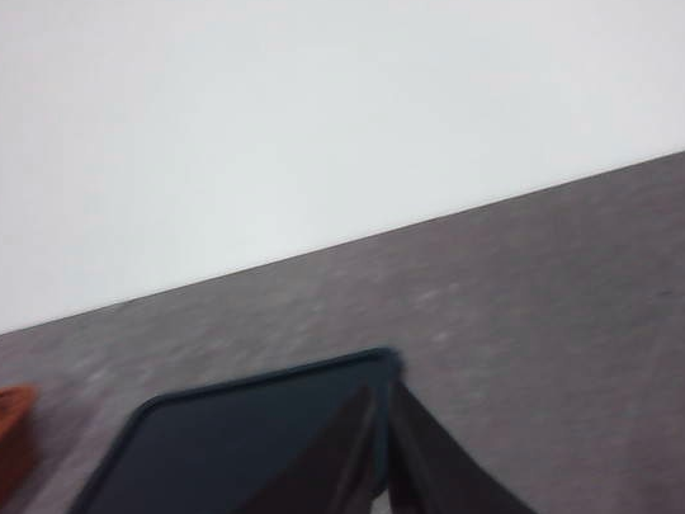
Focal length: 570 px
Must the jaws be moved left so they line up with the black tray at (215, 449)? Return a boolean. True
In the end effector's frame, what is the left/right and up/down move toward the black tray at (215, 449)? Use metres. 0.132 m to the left, 0.237 m down
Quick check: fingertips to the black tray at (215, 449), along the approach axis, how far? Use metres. 0.275 m
